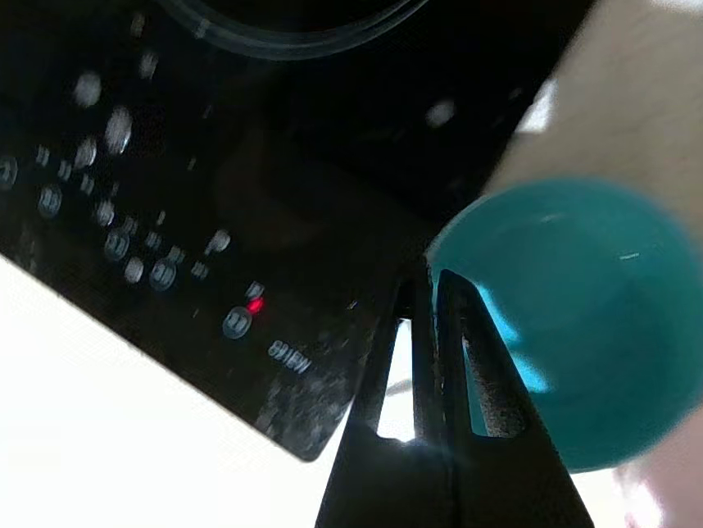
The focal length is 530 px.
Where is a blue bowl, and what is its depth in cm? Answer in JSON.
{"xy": [581, 263], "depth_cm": 23.2}
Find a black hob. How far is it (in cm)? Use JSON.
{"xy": [231, 152], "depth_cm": 24.9}
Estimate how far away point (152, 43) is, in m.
0.245
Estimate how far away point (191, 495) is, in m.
0.272
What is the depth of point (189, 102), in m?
0.248
